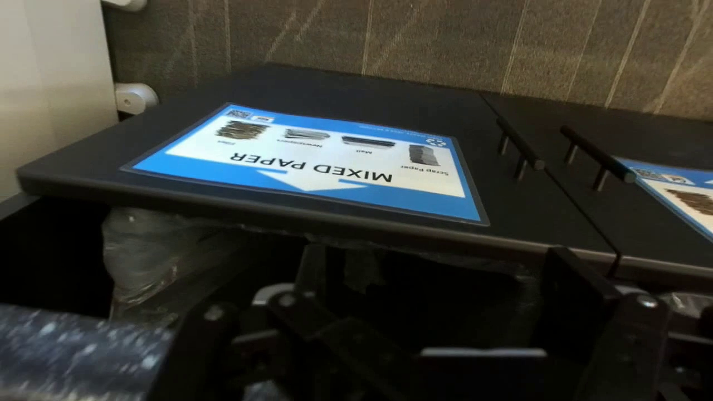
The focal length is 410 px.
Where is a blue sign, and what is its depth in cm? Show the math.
Position in the image: (377, 166)
Opposite edges: (176, 137), (471, 181)
Size in the image = √((471 - 176)² + (181 - 137)²) = 298 px
Real size ≈ 28.9 cm
Depth = focal length × real size / size in the image = 410 × 28.9 / 298 = 39.8 cm
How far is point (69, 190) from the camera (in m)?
0.31
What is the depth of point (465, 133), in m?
0.53
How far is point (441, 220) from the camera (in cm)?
31.5
